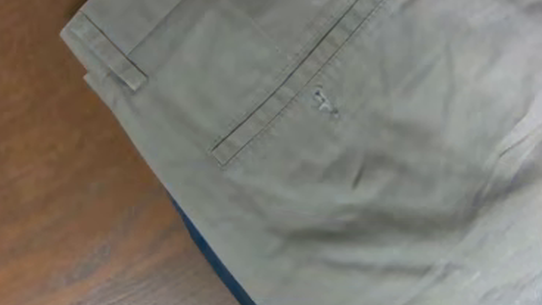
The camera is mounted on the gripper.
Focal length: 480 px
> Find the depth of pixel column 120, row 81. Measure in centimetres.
26.0 centimetres
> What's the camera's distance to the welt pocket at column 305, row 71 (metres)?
0.278 metres
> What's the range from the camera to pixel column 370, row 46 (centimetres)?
28.2 centimetres
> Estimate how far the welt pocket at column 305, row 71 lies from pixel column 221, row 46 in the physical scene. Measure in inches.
1.9 inches
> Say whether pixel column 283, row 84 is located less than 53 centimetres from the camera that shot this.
yes
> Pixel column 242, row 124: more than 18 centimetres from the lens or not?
yes
